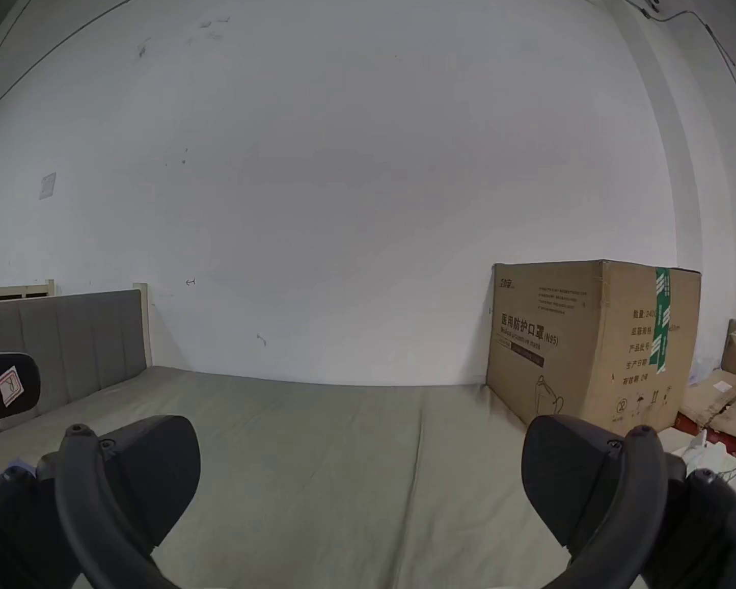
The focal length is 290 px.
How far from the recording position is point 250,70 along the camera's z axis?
1.017 m

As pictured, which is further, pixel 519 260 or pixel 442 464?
pixel 519 260

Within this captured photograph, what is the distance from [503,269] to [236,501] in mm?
1090

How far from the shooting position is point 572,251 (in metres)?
1.080

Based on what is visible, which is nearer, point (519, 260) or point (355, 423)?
point (355, 423)

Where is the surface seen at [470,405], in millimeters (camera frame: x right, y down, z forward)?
(357, 386, 924)

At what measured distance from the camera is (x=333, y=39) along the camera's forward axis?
1.011 metres

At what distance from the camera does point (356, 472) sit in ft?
1.867

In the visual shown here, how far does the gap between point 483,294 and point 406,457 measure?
721mm

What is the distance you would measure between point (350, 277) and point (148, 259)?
37.25 inches

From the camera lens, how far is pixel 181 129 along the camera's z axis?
40.65 inches

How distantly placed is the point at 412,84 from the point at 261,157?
727mm

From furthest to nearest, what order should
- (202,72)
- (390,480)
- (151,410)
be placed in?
(202,72) > (151,410) > (390,480)

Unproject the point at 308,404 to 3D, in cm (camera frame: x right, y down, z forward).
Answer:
(-19.7, 36.8, 91.1)

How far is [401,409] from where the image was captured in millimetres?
900

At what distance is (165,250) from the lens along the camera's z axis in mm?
1075

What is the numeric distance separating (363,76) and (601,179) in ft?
4.048

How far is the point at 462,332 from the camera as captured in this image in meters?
1.120

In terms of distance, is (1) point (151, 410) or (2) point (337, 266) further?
(2) point (337, 266)

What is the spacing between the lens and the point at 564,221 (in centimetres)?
107.3

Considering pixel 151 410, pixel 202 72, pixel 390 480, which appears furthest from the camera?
pixel 202 72

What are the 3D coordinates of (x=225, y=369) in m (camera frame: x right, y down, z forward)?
(-0.607, 0.324, 1.117)

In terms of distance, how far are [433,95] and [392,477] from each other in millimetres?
1371
